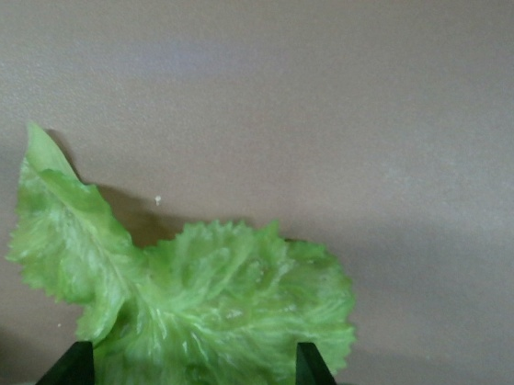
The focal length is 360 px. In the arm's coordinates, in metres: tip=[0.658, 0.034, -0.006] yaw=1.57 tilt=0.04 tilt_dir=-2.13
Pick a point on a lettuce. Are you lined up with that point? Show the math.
Lettuce: at (194, 319)
Where the gripper would land: (198, 351)
Gap right in the image ≈ 0.000 m
Gap up in the image ≈ 0.021 m
Image right, in the arm's axes = (cos(yaw), sin(yaw)) = (cos(1.57), sin(1.57)) = (0.001, 1.000)
Image up, in the arm's axes = (-sin(yaw), cos(yaw)) = (-1.000, 0.001)
Move = gap right * image right + gap up * image up = 0.000 * (0.001, 1.000) + 0.021 * (-1.000, 0.001) = (-0.021, 0.000) m
Target = tip + move = (0.658, 0.034) + (-0.021, 0.000) = (0.637, 0.034) m
Distance to move = sqrt((-0.021)^2 + 0.000^2) = 0.021 m
Lined up (within 0.02 m)? 0.021 >= 0.02, so no
